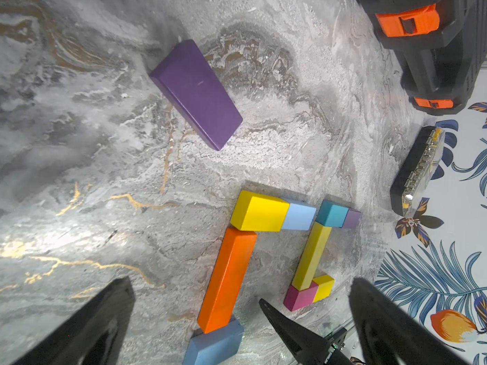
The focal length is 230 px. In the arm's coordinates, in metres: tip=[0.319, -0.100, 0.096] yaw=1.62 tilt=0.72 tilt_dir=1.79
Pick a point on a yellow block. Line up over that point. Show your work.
Yellow block: pixel (260, 212)
Where the gripper would land: (157, 207)
Gap right in the picture ≈ 0.085 m
Gap up in the picture ≈ -0.031 m
Picture right, in the arm's axes = (cos(yaw), sin(yaw)) = (cos(1.62), sin(1.62)) = (-0.049, 0.999)
Picture up, in the arm's axes = (-sin(yaw), cos(yaw)) = (-0.999, -0.049)
Move = gap right · picture right + gap up · picture up = 0.085 · (-0.049, 0.999) + (-0.031) · (-0.999, -0.049) = (0.027, 0.086) m
Target = tip + move = (0.319, -0.100) + (0.027, 0.086) = (0.346, -0.014) m
Length of the move = √(0.027² + 0.086²) = 0.090 m
Lined up before the move (within 0.02 m)? 0.090 ≥ 0.02, so no
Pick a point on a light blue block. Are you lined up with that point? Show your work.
Light blue block: pixel (212, 347)
Where the gripper would land: (157, 207)
Gap right in the picture ≈ 0.031 m
Gap up in the picture ≈ -0.152 m
Picture right, in the arm's axes = (cos(yaw), sin(yaw)) = (cos(1.62), sin(1.62)) = (-0.049, 0.999)
Picture up, in the arm's axes = (-sin(yaw), cos(yaw)) = (-0.999, -0.049)
Move = gap right · picture right + gap up · picture up = 0.031 · (-0.049, 0.999) + (-0.152) · (-0.999, -0.049) = (0.150, 0.038) m
Target = tip + move = (0.319, -0.100) + (0.150, 0.038) = (0.469, -0.062) m
Length of the move = √(0.150² + 0.038²) = 0.155 m
Lined up (within 0.02 m)? 0.155 ≥ 0.02, so no
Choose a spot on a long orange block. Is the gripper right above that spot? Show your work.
Long orange block: pixel (237, 246)
Where the gripper would land: (157, 207)
Gap right in the picture ≈ 0.058 m
Gap up in the picture ≈ -0.054 m
Picture right, in the arm's axes = (cos(yaw), sin(yaw)) = (cos(1.62), sin(1.62)) = (-0.049, 0.999)
Picture up, in the arm's axes = (-sin(yaw), cos(yaw)) = (-0.999, -0.049)
Move = gap right · picture right + gap up · picture up = 0.058 · (-0.049, 0.999) + (-0.054) · (-0.999, -0.049) = (0.051, 0.061) m
Target = tip + move = (0.319, -0.100) + (0.051, 0.061) = (0.370, -0.039) m
Length of the move = √(0.051² + 0.061²) = 0.080 m
Lined up (within 0.02 m)? 0.080 ≥ 0.02, so no
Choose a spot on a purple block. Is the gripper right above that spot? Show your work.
Purple block: pixel (185, 79)
Where the gripper would land: (157, 207)
Gap right in the picture ≈ 0.019 m
Gap up in the picture ≈ 0.076 m
Picture right, in the arm's axes = (cos(yaw), sin(yaw)) = (cos(1.62), sin(1.62)) = (-0.049, 0.999)
Picture up, in the arm's axes = (-sin(yaw), cos(yaw)) = (-0.999, -0.049)
Move = gap right · picture right + gap up · picture up = 0.019 · (-0.049, 0.999) + 0.076 · (-0.999, -0.049) = (-0.077, 0.015) m
Target = tip + move = (0.319, -0.100) + (-0.077, 0.015) = (0.242, -0.085) m
Length of the move = √((-0.077)² + 0.015²) = 0.078 m
Lined up (within 0.02 m)? 0.078 ≥ 0.02, so no
